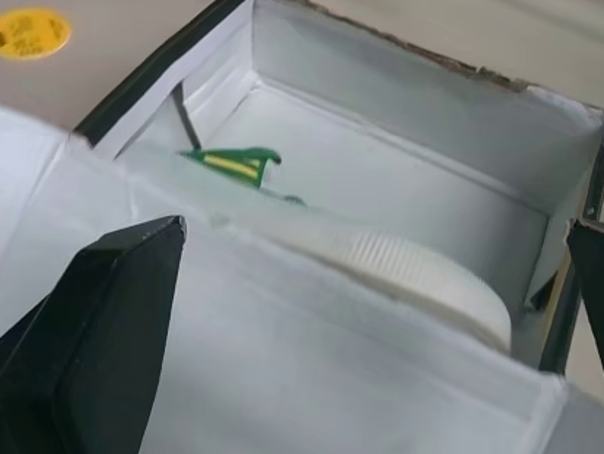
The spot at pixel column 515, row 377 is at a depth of 6.1 inches.
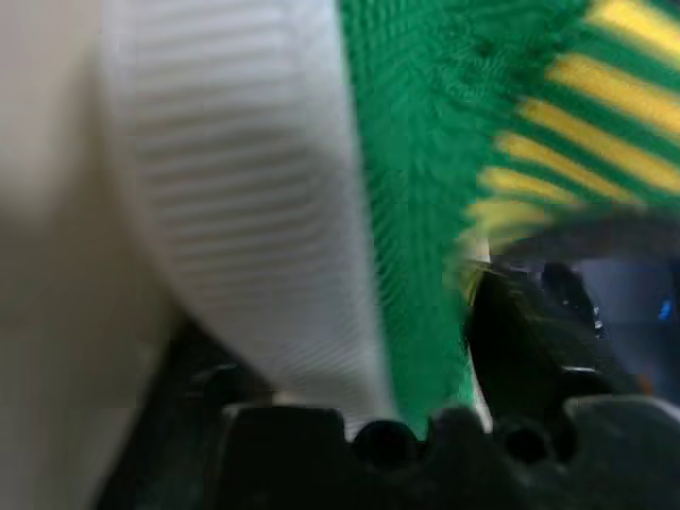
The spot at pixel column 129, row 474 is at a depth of 2.5 inches.
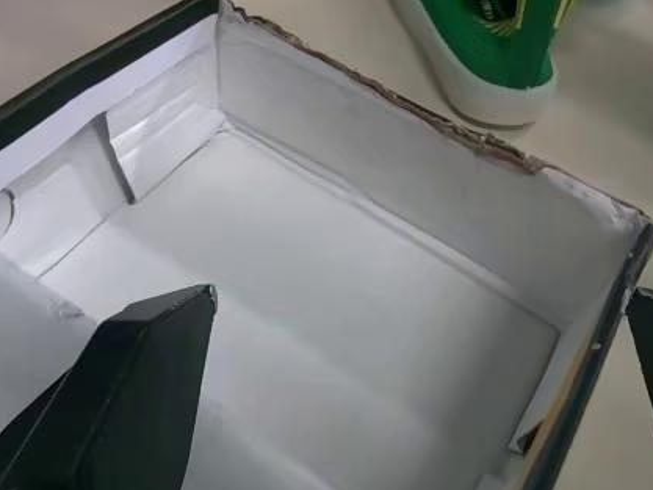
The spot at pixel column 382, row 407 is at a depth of 8.1 inches.
